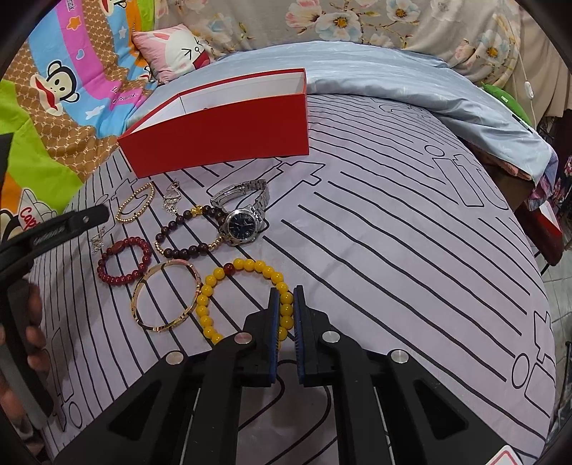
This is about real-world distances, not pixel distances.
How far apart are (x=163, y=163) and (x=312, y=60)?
556 mm

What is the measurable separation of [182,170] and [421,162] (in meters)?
0.266

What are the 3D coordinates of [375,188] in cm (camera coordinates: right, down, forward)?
(7.4, -4.4, 17.3)

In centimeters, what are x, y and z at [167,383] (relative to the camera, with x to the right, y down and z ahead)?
(-3.5, 4.1, 4.7)

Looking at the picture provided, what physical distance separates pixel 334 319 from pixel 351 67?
0.581 metres

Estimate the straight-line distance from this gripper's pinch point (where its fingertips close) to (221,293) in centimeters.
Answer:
4.4

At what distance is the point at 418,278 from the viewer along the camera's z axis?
0.121m

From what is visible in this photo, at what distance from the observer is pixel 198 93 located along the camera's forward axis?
30.3 centimetres

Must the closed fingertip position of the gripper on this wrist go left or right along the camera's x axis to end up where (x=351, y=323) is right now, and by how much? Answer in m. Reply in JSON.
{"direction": "right", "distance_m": 0.035}

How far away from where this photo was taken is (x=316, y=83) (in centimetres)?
32.5

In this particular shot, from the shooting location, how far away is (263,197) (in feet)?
0.564

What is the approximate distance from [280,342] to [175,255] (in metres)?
0.102

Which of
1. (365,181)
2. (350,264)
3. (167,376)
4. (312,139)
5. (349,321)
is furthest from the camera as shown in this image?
(312,139)

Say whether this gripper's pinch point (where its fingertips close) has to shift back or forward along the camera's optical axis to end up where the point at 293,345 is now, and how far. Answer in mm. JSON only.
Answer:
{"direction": "back", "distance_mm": 18}

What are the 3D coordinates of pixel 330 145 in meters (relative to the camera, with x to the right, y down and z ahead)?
(0.047, -0.102, 0.220)

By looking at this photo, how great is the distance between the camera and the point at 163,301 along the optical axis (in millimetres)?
135

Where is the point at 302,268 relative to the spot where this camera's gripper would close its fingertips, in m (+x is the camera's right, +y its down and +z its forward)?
(0.009, -0.019, 0.010)

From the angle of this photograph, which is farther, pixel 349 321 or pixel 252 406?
pixel 349 321

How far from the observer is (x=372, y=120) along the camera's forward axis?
0.258 metres

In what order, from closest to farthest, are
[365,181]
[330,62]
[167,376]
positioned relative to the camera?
[167,376] < [365,181] < [330,62]

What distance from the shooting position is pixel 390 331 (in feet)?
0.349

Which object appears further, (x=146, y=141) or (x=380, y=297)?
(x=146, y=141)

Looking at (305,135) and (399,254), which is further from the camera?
(305,135)

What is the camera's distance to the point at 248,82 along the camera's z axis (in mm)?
291

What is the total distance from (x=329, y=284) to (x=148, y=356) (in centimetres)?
12.8

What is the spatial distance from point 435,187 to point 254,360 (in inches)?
7.79

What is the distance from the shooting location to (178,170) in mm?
233
